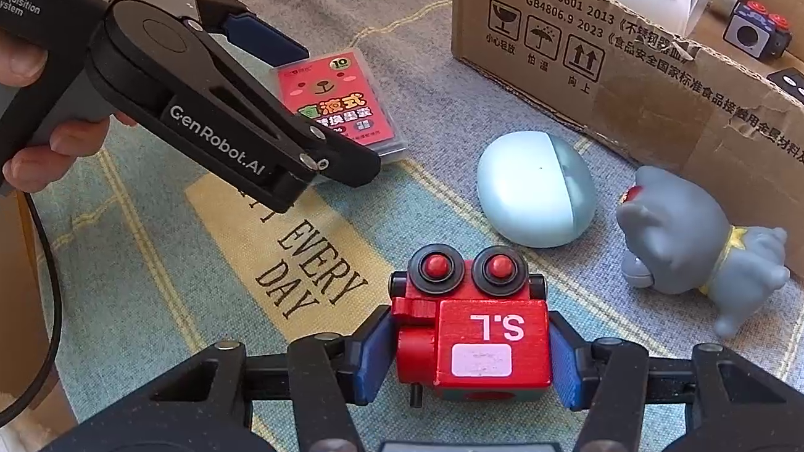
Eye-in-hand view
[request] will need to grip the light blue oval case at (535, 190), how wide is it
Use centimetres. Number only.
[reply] 5.2
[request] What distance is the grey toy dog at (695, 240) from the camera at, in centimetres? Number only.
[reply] 15.8
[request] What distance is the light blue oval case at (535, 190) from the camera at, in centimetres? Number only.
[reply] 18.9
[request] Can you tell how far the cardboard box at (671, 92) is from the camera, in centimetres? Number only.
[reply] 18.7
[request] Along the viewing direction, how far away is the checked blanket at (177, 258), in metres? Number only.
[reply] 0.180
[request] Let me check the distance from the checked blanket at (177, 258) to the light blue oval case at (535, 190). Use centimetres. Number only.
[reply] 16.4
